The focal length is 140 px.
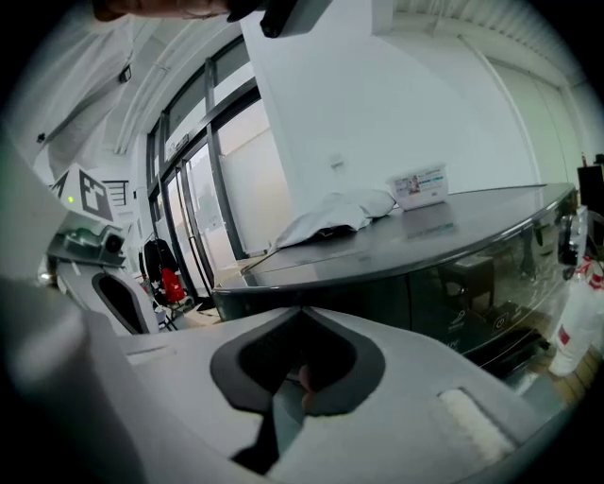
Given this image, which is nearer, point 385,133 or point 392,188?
point 392,188

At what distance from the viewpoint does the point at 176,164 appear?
173.3 cm

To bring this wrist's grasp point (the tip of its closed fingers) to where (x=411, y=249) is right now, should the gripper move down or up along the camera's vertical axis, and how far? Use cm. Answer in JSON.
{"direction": "up", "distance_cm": 4.4}

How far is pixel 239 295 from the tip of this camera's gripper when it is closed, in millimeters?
59

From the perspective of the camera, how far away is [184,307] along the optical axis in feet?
6.482

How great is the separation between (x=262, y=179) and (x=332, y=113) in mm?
876

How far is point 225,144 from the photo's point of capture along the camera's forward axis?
4.774 ft

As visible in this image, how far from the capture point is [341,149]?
2.676 ft

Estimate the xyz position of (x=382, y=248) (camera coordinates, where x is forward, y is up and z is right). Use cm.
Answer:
(12.6, -0.9, 7.8)

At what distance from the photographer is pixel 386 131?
697 mm

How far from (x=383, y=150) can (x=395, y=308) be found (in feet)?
3.219

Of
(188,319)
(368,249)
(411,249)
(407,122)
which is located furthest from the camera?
(188,319)

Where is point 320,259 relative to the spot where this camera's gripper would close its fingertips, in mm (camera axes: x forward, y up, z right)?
(41, 31, 27)

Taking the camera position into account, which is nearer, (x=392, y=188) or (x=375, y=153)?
(x=392, y=188)

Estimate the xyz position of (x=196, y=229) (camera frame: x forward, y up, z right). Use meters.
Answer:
(1.797, 0.138, -1.504)

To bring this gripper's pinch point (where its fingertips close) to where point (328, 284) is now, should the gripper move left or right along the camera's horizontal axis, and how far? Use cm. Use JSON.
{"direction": "right", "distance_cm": 2.8}

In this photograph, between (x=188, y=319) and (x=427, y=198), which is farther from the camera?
(x=188, y=319)

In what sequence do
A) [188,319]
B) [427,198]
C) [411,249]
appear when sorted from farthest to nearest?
[188,319] > [427,198] > [411,249]

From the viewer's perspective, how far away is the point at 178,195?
181.5 cm

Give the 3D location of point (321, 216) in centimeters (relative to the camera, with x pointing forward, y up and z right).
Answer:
(27.4, 4.4, 4.0)

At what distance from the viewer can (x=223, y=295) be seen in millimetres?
139

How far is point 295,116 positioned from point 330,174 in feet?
1.730

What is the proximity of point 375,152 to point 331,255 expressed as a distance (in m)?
0.924

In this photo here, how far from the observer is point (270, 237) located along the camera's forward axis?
146.7cm

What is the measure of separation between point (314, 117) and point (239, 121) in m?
1.131

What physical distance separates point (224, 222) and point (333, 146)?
54.92 inches

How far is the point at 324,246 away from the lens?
20.8cm
